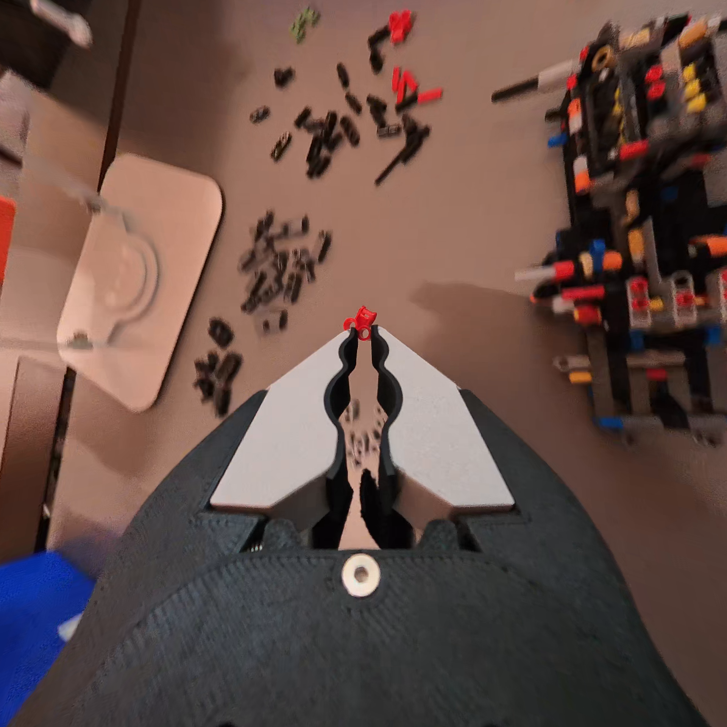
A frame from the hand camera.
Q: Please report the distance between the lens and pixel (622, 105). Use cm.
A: 14.4cm.
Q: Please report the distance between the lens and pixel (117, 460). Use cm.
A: 30.1cm.
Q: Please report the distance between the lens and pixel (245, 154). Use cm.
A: 26.0cm.
